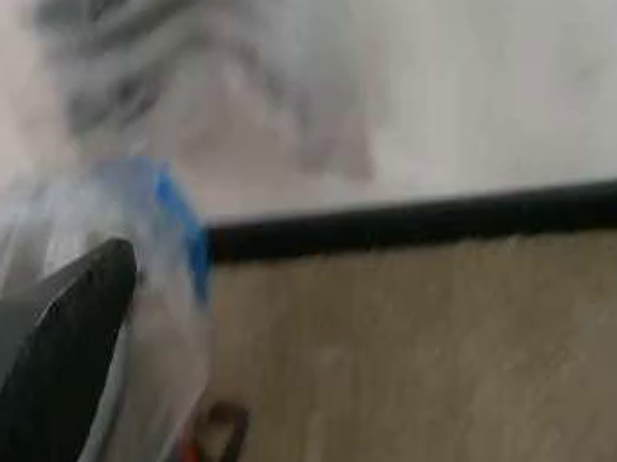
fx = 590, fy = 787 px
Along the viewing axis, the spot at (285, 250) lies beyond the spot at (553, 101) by 14.3 cm.
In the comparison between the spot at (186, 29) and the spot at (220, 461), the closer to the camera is the spot at (186, 29).
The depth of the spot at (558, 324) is 55.0 cm.
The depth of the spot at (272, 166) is 59.0 cm.
